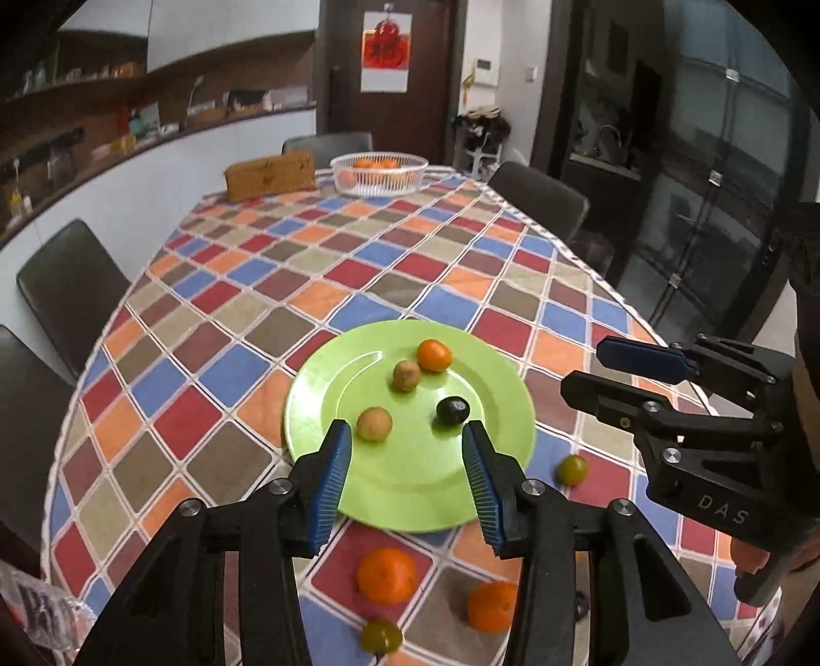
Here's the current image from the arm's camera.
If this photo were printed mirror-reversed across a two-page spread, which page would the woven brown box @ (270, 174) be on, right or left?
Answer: Right.
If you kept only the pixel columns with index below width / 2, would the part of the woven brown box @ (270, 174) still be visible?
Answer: Yes.
